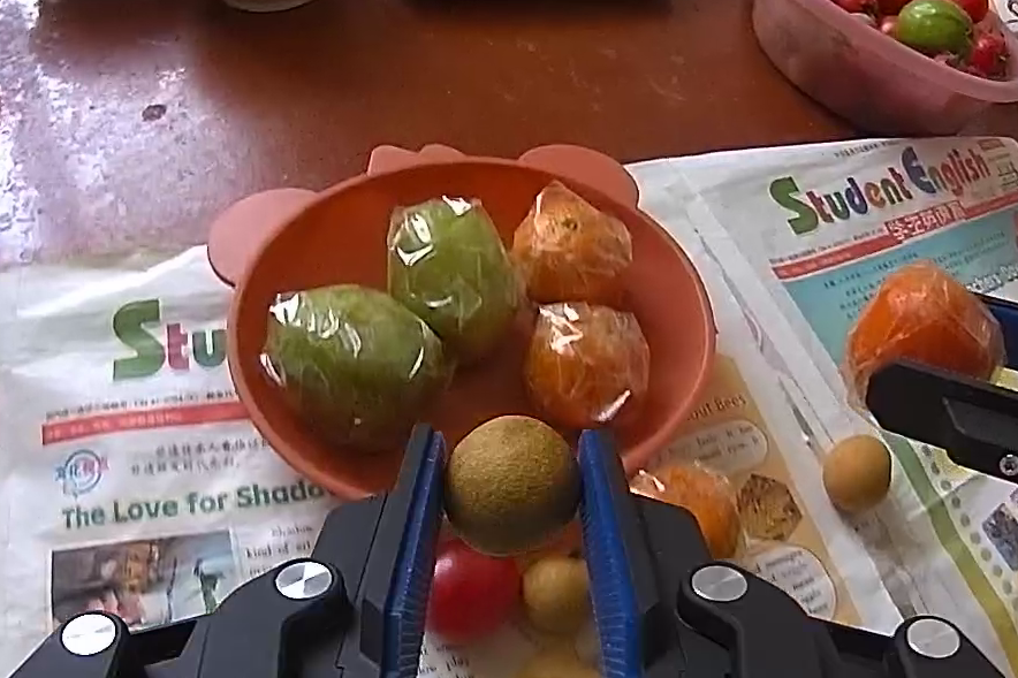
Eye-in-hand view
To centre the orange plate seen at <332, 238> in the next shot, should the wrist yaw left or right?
Left.

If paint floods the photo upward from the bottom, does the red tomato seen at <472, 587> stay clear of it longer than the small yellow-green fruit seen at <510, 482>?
No.

